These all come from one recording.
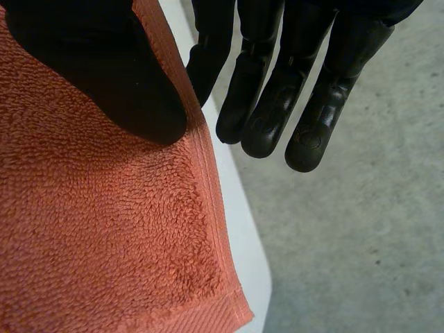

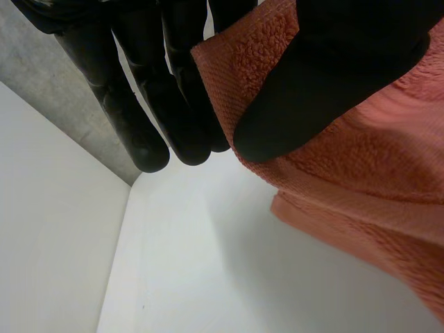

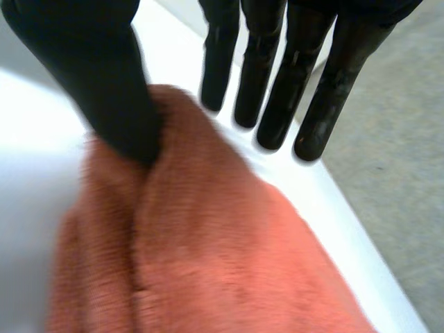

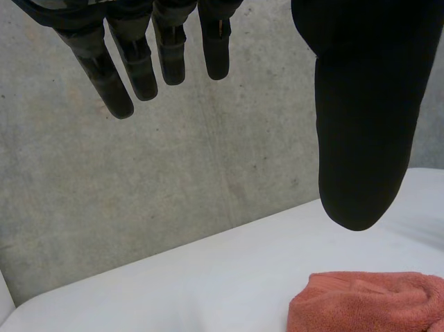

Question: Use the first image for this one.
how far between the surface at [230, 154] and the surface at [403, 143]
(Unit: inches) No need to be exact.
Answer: approx. 12 inches

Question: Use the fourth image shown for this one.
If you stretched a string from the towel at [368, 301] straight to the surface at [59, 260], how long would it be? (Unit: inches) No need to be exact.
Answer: approx. 27 inches

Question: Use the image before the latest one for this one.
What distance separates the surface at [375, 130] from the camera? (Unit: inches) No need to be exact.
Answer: approx. 25 inches

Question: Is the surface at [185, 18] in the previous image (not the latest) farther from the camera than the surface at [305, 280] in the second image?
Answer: yes

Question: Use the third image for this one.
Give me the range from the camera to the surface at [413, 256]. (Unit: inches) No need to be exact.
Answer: approx. 21 inches

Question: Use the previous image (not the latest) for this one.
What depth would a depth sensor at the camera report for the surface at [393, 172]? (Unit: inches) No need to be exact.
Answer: approx. 23 inches

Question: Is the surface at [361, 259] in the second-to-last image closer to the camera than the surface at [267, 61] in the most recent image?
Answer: yes

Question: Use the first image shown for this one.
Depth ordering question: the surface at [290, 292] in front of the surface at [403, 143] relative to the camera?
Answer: no

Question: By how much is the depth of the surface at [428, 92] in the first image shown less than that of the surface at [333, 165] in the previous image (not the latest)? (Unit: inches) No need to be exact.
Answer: 10 inches

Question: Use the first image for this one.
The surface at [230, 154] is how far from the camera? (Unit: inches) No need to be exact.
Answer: approx. 21 inches

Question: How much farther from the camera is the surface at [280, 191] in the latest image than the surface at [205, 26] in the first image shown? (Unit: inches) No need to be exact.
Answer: 26 inches

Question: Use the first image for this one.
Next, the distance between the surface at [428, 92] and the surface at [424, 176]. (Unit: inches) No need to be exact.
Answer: approx. 6 inches

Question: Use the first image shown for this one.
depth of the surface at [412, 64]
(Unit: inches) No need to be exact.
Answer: approx. 17 inches

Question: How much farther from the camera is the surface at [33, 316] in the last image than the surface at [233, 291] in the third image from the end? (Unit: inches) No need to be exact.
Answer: 15 inches

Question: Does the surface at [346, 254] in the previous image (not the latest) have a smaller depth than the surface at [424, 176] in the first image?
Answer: yes

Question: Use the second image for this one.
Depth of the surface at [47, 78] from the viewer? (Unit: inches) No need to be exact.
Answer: approx. 20 inches

